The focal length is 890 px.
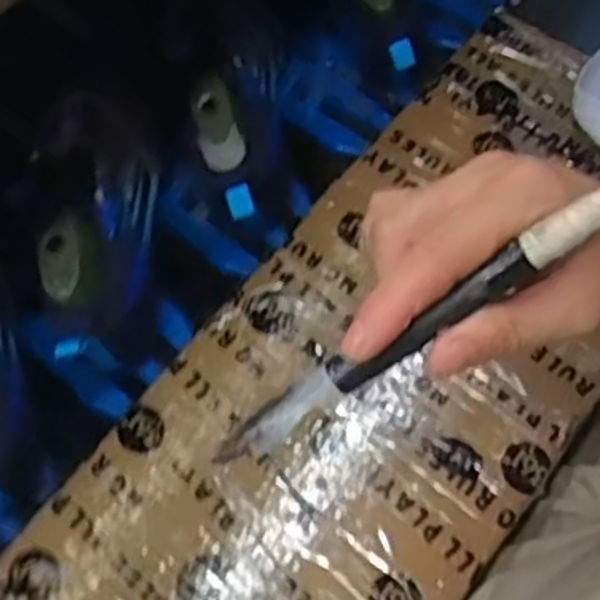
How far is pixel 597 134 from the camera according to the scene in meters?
0.626

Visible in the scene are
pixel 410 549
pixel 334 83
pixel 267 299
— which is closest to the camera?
pixel 410 549

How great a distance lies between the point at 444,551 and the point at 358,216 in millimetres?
236

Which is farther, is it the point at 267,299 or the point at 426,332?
the point at 267,299

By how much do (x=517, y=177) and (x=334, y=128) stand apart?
425mm

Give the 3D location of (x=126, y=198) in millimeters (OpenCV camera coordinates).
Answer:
(-129, -76, 668)

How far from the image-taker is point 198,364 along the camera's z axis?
61.2 centimetres

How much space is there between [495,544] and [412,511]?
54 mm

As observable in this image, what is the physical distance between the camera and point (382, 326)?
0.310 m

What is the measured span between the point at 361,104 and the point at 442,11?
12.6 cm

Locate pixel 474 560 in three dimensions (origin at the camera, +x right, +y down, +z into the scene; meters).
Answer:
(0.107, 0.158, 0.555)

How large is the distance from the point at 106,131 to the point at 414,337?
474 millimetres

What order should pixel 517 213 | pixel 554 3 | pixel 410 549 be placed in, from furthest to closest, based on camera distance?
1. pixel 554 3
2. pixel 410 549
3. pixel 517 213

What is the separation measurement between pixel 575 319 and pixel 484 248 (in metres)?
0.046

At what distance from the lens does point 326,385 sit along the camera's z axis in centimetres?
32.6

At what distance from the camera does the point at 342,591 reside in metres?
0.552

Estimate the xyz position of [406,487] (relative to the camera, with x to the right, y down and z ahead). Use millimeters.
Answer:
(68, 118, 573)

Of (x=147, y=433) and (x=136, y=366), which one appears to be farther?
(x=136, y=366)

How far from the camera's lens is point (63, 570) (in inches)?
22.25

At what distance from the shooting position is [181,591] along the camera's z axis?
21.92 inches

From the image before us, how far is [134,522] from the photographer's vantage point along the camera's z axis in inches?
22.64

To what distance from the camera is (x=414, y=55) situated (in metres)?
0.679

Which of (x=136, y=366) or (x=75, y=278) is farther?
(x=136, y=366)
